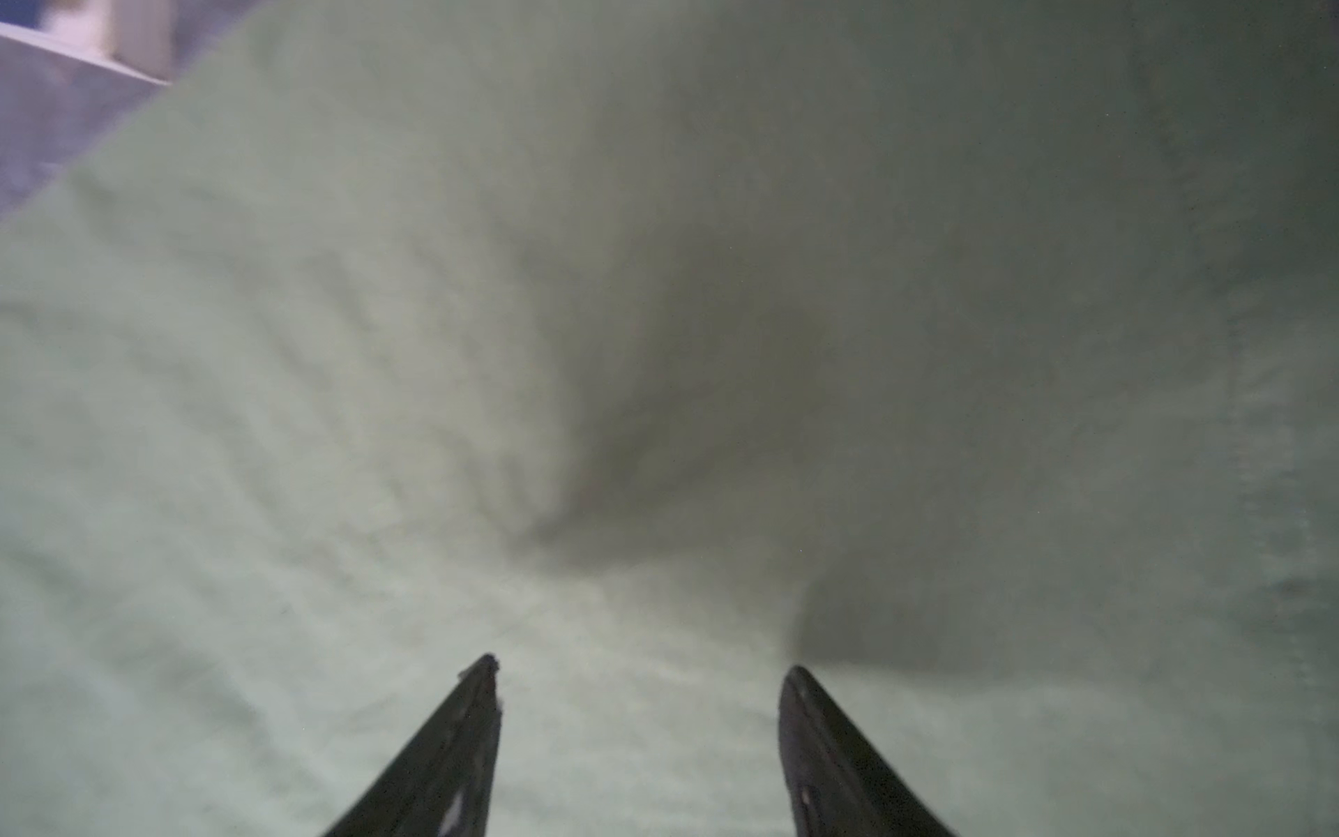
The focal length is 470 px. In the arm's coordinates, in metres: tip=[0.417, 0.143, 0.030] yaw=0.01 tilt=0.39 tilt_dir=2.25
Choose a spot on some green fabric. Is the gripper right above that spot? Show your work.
Green fabric: at (671, 347)
Spot straight below the gripper: (657, 626)
Gap right in the picture ≈ 0.004 m
Gap up in the picture ≈ 0.063 m
Picture right, in the arm's axes = (cos(yaw), sin(yaw)) = (cos(0.01), sin(0.01)) = (1.000, 0.010)
Picture up, in the arm's axes = (-sin(yaw), cos(yaw)) = (-0.010, 1.000)
Move = gap right × picture right + gap up × picture up = 0.004 × (1.000, 0.010) + 0.063 × (-0.010, 1.000) = (0.003, 0.063) m
Goal = tip + move = (0.417, 0.143) + (0.003, 0.063) = (0.420, 0.206) m
Length of the move = √(0.003² + 0.063²) = 0.063 m
Lined up (within 0.02 m)? 0.063 ≥ 0.02, so no
